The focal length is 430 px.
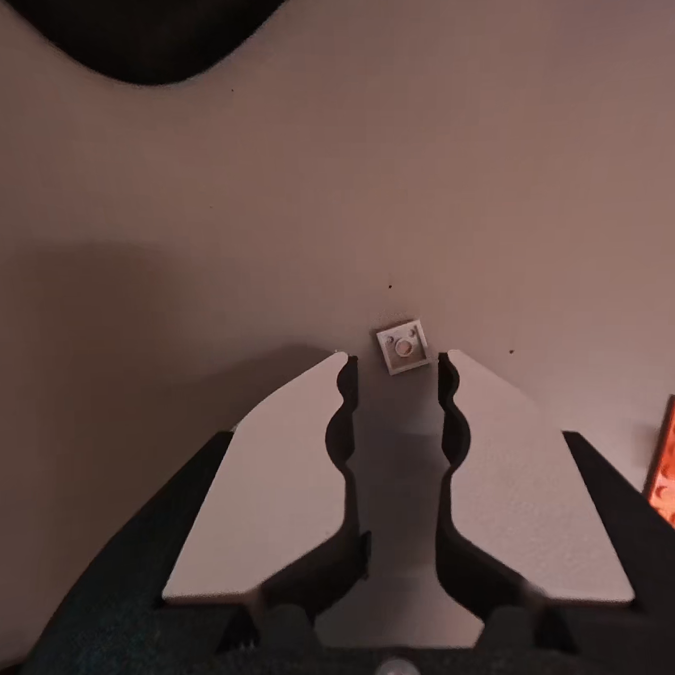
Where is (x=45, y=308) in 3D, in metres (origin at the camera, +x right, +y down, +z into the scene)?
(-0.102, -0.008, 0.175)

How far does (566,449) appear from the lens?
80mm

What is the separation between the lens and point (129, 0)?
0.533 feet

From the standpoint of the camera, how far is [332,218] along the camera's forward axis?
6.46 inches

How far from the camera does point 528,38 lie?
6.33 inches

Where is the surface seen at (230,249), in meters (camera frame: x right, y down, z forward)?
(-0.036, -0.030, 0.168)

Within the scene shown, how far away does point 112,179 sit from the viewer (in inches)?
6.94

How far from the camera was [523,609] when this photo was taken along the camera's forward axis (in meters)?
0.05

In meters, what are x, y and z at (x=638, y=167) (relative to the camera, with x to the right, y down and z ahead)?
(0.112, -0.061, 0.150)

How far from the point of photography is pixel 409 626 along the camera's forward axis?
144 mm

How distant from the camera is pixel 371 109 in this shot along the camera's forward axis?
166 mm

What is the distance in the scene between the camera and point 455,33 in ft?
0.54
